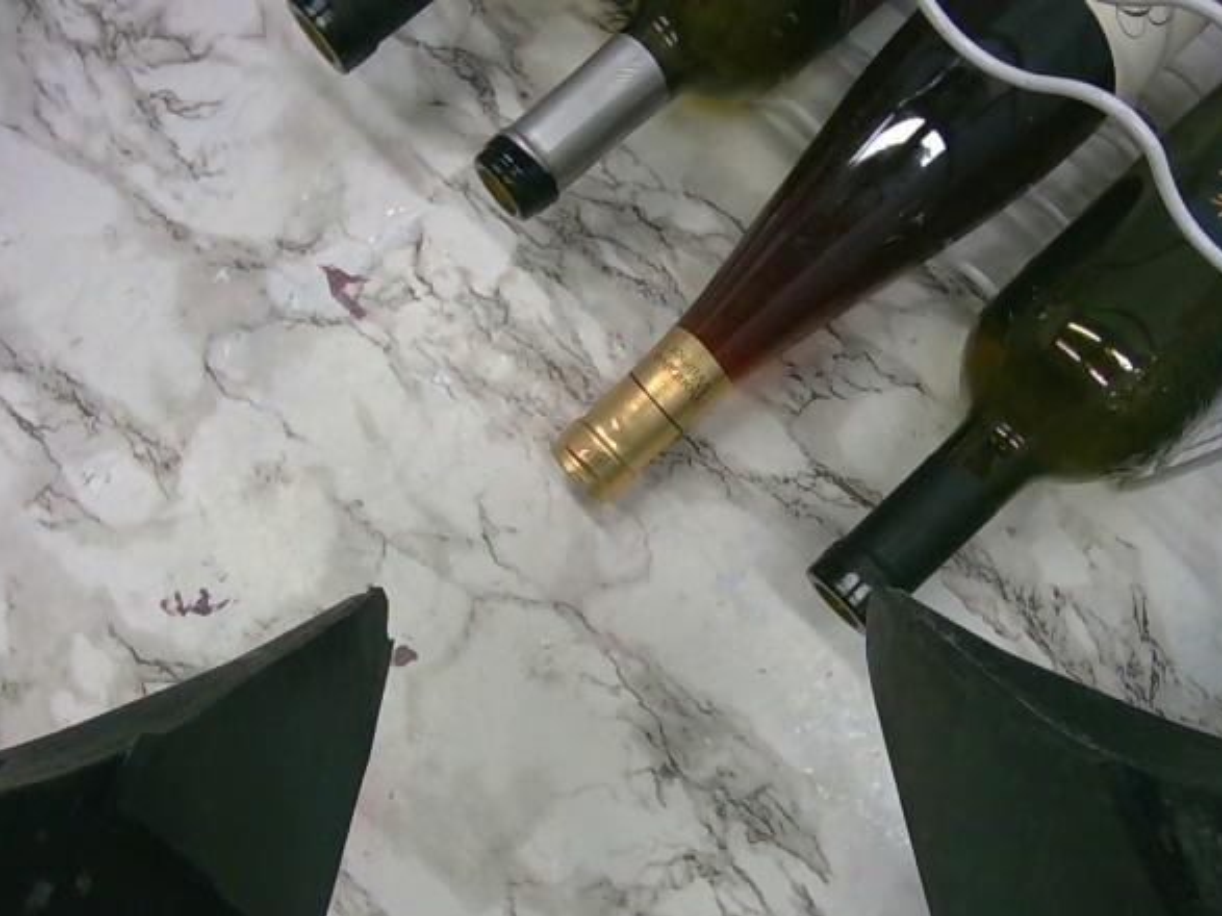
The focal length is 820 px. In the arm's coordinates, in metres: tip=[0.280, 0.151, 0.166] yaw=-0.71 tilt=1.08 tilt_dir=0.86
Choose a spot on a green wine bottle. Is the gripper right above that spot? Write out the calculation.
Green wine bottle: at (1118, 334)
Going straight down, the gripper lands at: (642, 647)
Error right in the picture ≈ 0.146 m
Error up in the picture ≈ 0.089 m
Picture right, in the arm's axes = (cos(yaw), sin(yaw)) = (cos(-0.71), sin(-0.71)) = (0.758, -0.652)
Picture up, in the arm's axes = (-sin(yaw), cos(yaw)) = (0.652, 0.758)
Move = error right * picture right + error up * picture up = 0.146 * (0.758, -0.652) + 0.089 * (0.652, 0.758) = (0.169, -0.028) m
New position = tip + move = (0.280, 0.151) + (0.169, -0.028) = (0.449, 0.123) m
Length of the move = sqrt(0.169^2 + (-0.028)^2) = 0.171 m
Lined up (within 0.02 m)? 0.171 >= 0.02, so no
